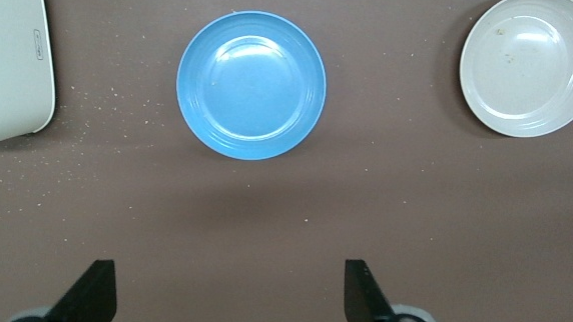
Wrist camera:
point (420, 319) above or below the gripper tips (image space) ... below
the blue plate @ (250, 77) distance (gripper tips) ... 38.9 centimetres
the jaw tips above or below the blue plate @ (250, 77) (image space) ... below
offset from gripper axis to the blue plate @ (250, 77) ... 0.3 centimetres to the right, 9.0 centimetres up
